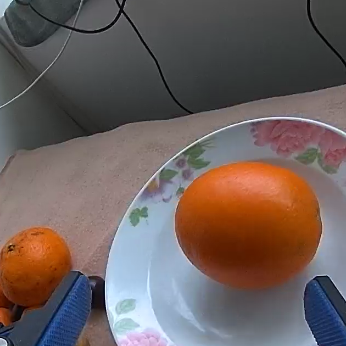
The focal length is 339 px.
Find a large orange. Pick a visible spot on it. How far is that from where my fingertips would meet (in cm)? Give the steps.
Where the fingertips would meet: at (197, 282), depth ~ 12.9 cm
Large orange: at (248, 225), depth ~ 14.7 cm
Ahead = object depth - fingertip depth = 14.7 - 12.9 = 1.8 cm
Right of the fingertips ~ 2.2 cm
Down from the fingertips ~ -2.1 cm
Straight-line distance = sqrt(ahead**2 + right**2 + down**2) = sqrt(1.8**2 + 2.2**2 + (-2.1)**2) = 3.5 cm
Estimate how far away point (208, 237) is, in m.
0.155
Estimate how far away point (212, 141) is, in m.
0.239
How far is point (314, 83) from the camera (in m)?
0.405
